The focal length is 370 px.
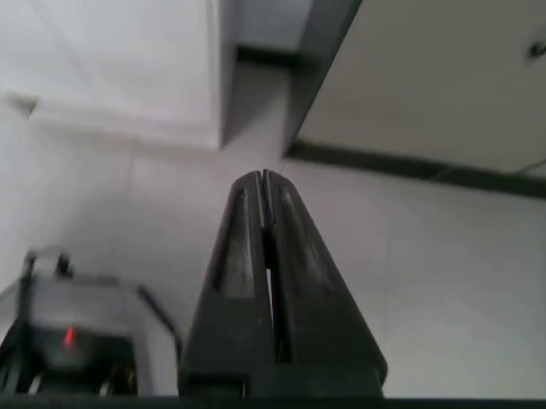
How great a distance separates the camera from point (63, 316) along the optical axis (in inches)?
27.64

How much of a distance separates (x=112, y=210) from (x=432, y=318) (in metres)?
0.945

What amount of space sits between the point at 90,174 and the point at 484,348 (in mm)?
1204

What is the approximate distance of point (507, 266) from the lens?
112.1cm

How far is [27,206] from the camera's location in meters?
0.990

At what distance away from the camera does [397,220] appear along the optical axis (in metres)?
1.108

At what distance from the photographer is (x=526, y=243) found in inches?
44.93

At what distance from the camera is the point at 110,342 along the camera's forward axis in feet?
2.380

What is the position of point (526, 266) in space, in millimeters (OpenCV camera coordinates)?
(718, 177, 1127)

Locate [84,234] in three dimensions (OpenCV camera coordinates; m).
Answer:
(-0.528, 0.085, 0.999)

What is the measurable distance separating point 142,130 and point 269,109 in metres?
0.381

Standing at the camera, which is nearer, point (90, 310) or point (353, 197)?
point (90, 310)

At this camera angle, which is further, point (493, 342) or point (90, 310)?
point (493, 342)

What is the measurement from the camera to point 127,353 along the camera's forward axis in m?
0.737

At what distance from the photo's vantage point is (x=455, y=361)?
105.7cm

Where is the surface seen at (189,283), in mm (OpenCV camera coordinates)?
(-231, 219, 1011)

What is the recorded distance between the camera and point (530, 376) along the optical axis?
1.077m

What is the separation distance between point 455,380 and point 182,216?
2.845 feet

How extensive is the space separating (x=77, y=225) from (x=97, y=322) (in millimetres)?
388

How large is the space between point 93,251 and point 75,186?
19.5cm

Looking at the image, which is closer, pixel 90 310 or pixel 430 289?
pixel 90 310
